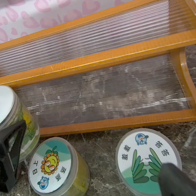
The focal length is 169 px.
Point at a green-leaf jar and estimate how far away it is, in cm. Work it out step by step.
Location: (147, 156)
Edge pixels: (130, 191), (161, 133)
Span in pixels = √((161 − 130)² + (191 − 133)²) = 66 px
Actual span ≈ 8.5 cm
Depth = focal length × actual span / span in pixels = 169 × 8.5 / 66 = 21.8 cm
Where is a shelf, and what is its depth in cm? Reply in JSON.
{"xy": [84, 63], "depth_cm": 28.8}
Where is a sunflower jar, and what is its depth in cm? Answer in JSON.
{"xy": [50, 171], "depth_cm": 27.2}
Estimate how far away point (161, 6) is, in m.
0.31
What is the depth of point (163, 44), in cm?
25.2
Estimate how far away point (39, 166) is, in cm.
28.2
